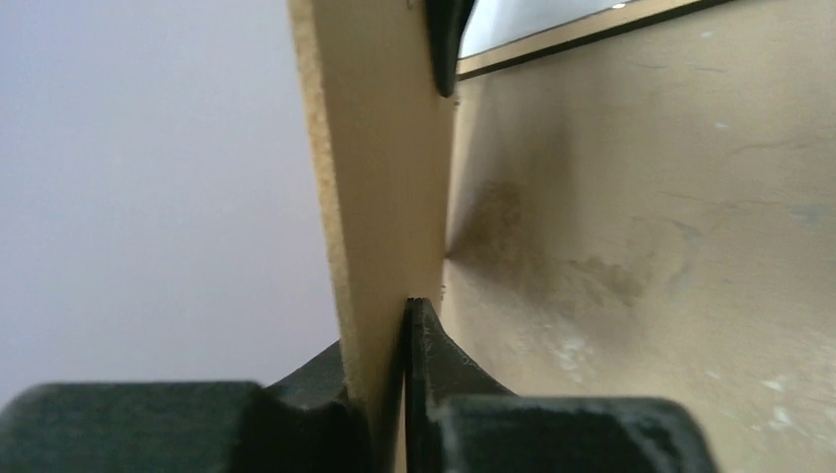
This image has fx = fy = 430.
Prompt: After going 9 cm forward, am I still short of the thin brown backing board @ (640,273)? Yes or no?
Response: Yes.

Prompt: Is the thin brown backing board @ (640,273) to your left, gripper-wise? Yes or no?
Response: No.

